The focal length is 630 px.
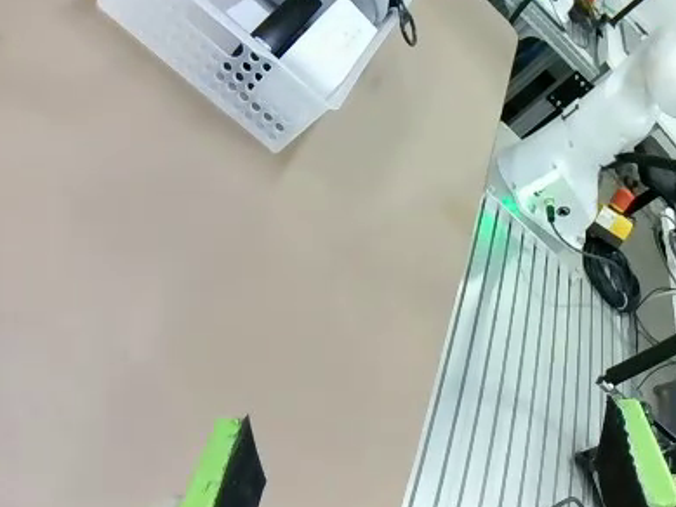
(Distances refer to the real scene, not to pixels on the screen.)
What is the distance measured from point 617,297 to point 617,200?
7.01 inches

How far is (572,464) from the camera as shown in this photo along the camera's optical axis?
29.96 inches

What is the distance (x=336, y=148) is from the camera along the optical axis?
550 millimetres

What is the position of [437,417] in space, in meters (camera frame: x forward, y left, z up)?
(0.663, -0.106, -0.179)

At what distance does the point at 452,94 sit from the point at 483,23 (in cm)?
29.1

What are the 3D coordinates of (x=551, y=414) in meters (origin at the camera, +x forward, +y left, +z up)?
(0.791, -0.283, -0.217)

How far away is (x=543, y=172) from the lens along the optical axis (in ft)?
3.16

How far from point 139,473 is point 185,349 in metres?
0.08

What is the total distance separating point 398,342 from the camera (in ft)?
1.56

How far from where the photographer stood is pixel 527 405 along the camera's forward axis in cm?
76.9

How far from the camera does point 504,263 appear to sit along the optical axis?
896mm

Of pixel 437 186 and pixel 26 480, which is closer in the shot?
pixel 26 480

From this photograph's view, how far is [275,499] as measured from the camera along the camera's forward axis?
0.35 metres

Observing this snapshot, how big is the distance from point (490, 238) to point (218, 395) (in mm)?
625

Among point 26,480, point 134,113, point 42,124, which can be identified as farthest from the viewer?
point 134,113

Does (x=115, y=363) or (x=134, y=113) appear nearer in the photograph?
(x=115, y=363)

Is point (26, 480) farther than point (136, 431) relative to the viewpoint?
No

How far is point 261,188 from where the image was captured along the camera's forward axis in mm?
471

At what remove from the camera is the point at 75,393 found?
0.31 m

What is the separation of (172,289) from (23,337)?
102 millimetres

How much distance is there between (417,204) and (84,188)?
317 mm

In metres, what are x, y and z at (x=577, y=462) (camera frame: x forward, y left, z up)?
(0.766, -0.315, -0.282)

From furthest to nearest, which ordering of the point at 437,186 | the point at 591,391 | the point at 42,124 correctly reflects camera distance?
the point at 591,391 > the point at 437,186 > the point at 42,124
